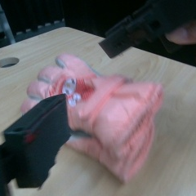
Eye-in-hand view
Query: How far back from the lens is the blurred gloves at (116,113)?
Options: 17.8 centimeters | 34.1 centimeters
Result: 17.8 centimeters
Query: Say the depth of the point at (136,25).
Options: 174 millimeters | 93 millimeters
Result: 174 millimeters
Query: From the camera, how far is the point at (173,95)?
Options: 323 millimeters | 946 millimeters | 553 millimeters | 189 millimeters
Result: 323 millimeters
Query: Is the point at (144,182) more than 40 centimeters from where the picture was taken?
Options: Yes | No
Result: No
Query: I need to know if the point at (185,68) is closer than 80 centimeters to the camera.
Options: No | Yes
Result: Yes
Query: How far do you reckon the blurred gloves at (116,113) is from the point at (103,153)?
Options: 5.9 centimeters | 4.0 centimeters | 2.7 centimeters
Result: 5.9 centimeters
